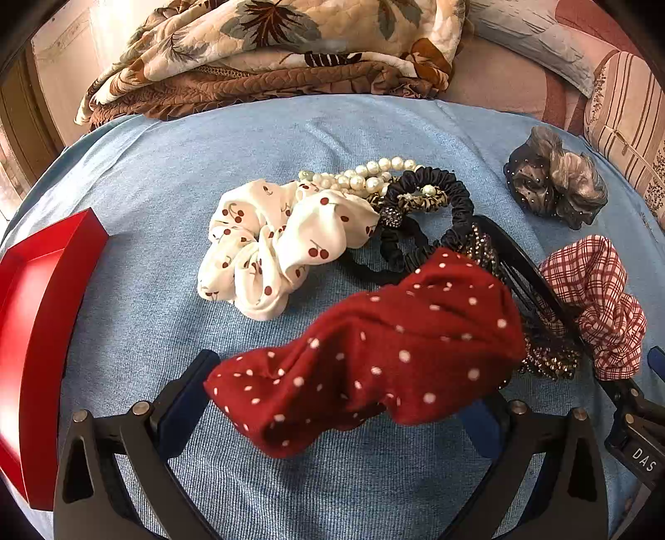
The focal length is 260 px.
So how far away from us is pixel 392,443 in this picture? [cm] Looks like 8.2 cm.
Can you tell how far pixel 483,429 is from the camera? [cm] Close to 6.2 cm.
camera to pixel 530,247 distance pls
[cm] It's about 13.0 cm away.
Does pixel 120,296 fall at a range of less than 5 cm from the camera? no
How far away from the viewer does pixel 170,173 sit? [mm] The camera is 201 mm from pixel 170,173.
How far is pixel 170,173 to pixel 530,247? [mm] Somewhere around 311 mm.
